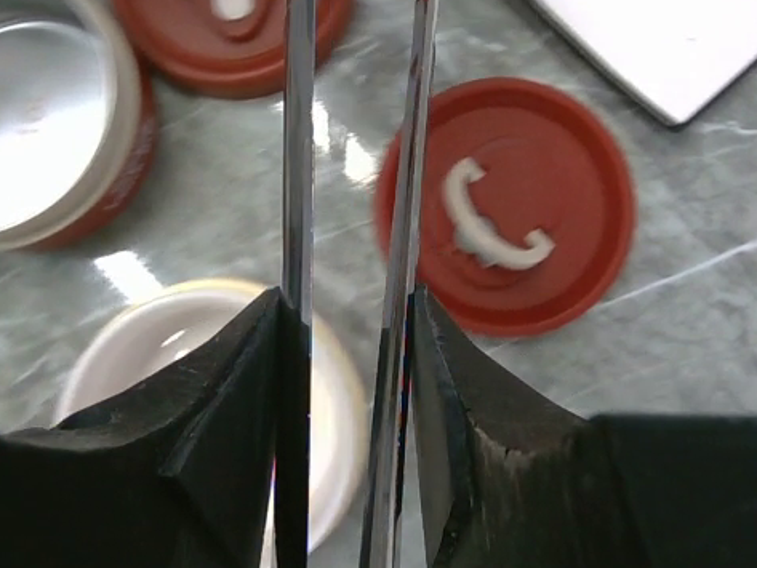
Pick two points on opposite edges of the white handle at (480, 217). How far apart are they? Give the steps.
Physical size ≈ 5.0 cm
Edges: (445, 181), (531, 268)
Apparent size = √((531 - 445)² + (268 - 181)²) = 122 px
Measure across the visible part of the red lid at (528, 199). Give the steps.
Physical size ≈ 11.0 cm
Edges: (521, 335), (535, 84)
Apparent size = √((535 - 521)² + (335 - 84)²) = 251 px
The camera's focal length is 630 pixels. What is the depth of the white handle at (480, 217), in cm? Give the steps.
Depth = focal length × physical size / apparent size = 630 × 5.0 / 122 = 25.8 cm
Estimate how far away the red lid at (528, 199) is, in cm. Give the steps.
Depth = focal length × physical size / apparent size = 630 × 11.0 / 251 = 27.6 cm
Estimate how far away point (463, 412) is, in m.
0.078
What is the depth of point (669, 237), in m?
0.292
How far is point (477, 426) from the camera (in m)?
0.070
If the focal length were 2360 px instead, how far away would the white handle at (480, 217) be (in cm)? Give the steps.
Depth = focal length × physical size / apparent size = 2360 × 5.0 / 122 = 96.7 cm
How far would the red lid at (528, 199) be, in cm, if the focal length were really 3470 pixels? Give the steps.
Depth = focal length × physical size / apparent size = 3470 × 11.0 / 251 = 152.1 cm
